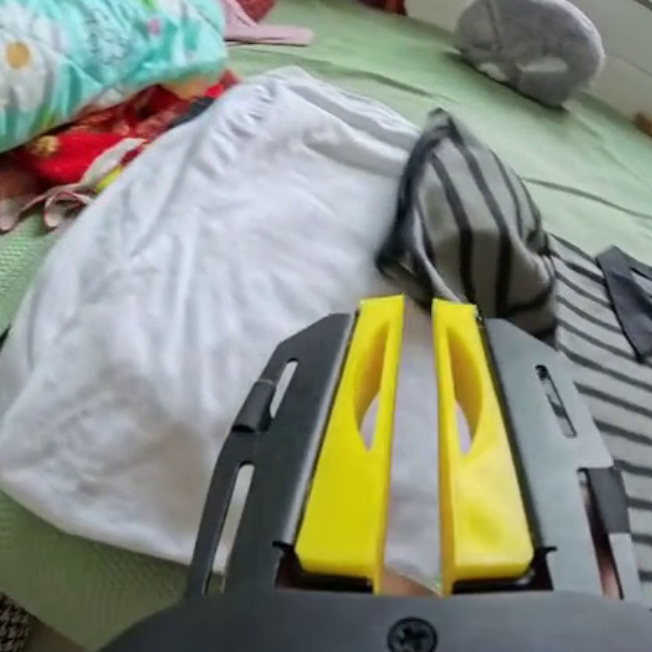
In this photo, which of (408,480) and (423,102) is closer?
(408,480)

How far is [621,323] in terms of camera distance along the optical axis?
1.276 feet

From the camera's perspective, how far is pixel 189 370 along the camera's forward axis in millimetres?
183

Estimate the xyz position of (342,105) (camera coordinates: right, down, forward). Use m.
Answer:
(0.007, -0.169, 0.294)

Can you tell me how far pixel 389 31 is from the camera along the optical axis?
962mm

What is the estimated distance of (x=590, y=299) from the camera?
40.5 centimetres

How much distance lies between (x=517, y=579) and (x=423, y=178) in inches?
10.36

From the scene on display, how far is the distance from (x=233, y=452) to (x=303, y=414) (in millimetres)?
17

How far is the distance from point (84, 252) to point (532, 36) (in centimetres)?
106.5

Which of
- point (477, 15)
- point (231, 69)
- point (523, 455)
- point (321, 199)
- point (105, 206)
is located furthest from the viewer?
point (477, 15)

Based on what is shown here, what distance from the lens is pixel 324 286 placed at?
0.231 metres

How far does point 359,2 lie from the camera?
114.2 centimetres

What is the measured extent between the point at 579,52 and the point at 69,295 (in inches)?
43.47

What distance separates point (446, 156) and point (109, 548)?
35.9 centimetres

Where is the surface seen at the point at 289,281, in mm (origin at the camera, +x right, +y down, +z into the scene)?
(-20, -24, 224)

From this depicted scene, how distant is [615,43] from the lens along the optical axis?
0.929 m

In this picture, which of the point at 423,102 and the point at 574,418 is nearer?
the point at 574,418

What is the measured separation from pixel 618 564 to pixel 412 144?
0.308 m

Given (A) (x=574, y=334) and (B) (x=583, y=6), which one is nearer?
(A) (x=574, y=334)

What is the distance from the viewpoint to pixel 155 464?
0.175 m

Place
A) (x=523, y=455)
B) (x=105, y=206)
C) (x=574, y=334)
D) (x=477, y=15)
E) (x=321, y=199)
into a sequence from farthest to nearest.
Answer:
(x=477, y=15), (x=574, y=334), (x=321, y=199), (x=105, y=206), (x=523, y=455)

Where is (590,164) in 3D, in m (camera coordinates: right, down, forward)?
(0.535, -0.344, 0.697)

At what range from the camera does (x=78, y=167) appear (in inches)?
14.40
